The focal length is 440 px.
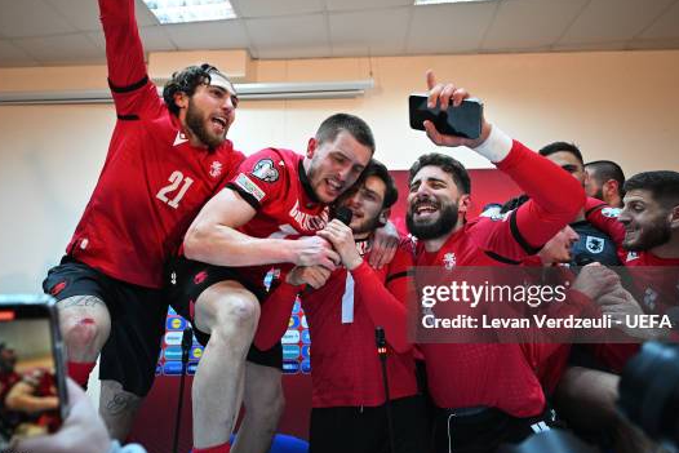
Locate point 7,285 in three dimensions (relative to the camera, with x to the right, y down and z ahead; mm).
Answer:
(-2852, 508, 3729)

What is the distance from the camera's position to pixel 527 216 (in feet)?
5.25

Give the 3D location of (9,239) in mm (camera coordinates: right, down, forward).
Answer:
(-2911, 113, 3827)

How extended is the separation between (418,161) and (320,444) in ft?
4.27

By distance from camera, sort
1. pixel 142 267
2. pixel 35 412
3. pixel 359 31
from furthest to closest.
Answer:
pixel 359 31 → pixel 142 267 → pixel 35 412

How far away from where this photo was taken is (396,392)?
1632mm

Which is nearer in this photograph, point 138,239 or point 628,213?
point 138,239

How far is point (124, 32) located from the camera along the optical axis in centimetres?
169

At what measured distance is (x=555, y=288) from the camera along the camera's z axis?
73.0 inches

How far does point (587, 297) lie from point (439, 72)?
9.28 feet

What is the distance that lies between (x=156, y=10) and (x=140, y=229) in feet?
8.83

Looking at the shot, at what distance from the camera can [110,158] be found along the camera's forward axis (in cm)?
177

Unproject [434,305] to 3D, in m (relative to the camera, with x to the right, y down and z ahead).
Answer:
(0.36, 0.30, 1.65)

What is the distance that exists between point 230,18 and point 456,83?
2.05 meters

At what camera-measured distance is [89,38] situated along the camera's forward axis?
3.83 m

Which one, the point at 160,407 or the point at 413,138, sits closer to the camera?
the point at 160,407

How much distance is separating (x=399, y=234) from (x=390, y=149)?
1955 mm

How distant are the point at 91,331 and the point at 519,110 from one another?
374cm

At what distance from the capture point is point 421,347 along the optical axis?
1689mm

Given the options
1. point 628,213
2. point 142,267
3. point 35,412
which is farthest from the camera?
point 628,213

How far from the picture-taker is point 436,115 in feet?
4.60

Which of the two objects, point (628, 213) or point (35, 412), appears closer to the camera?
point (35, 412)

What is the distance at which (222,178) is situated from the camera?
1788 millimetres
